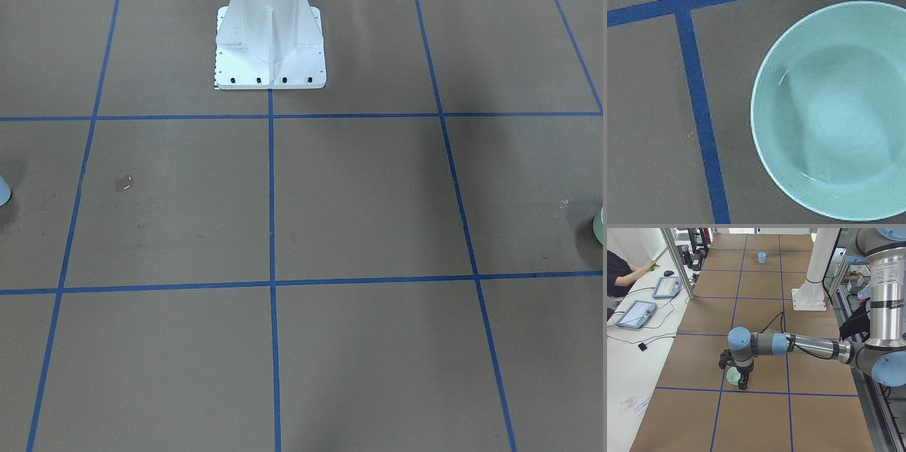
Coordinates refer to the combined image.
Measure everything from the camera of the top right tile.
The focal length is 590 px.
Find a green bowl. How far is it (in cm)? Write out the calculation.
Location: (859, 112)
Edges: (862, 2), (862, 220)
Span in pixels = 220 - 2 = 218 px
Physical span: about 12.3 cm
Distance from the camera = focal length * physical span / span in pixels = 590 * 12.3 / 218 = 33.3 cm
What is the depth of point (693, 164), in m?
0.374
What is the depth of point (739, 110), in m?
0.371
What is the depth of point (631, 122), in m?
0.373
